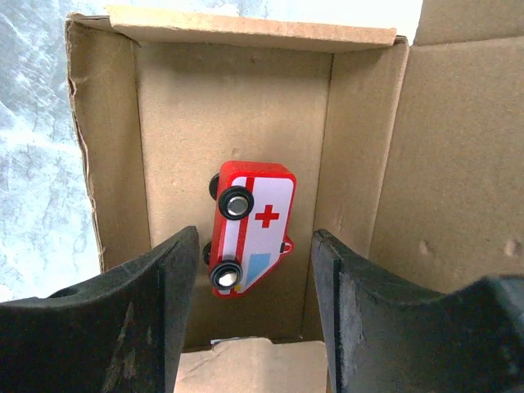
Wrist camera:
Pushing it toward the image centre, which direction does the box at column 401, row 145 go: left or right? Left.
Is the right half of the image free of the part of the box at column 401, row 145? No.
